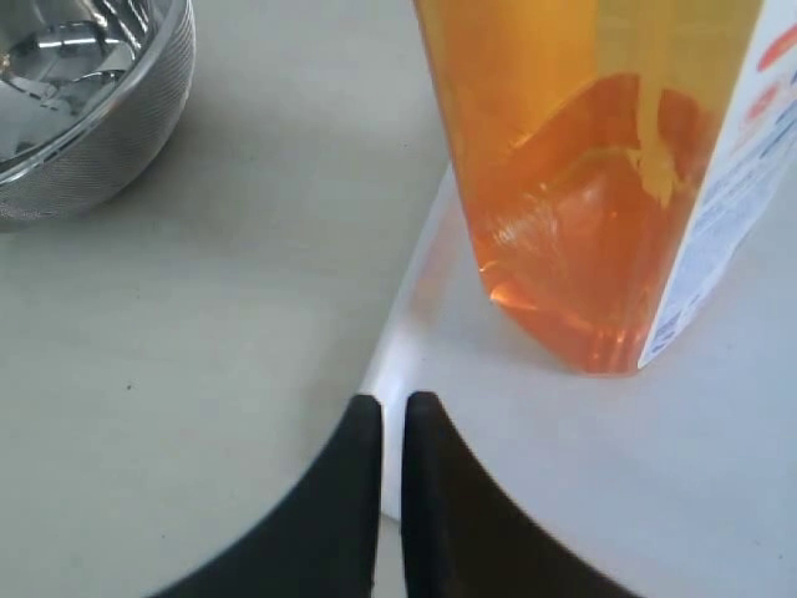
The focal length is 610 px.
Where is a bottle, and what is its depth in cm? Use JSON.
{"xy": [635, 223], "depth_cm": 14.5}
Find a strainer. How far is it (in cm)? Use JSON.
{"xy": [95, 71], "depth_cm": 34.7}
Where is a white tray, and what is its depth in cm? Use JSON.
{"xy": [660, 472], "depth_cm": 22.8}
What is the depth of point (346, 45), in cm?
37.8
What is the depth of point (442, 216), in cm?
29.9
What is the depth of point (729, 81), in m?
0.098
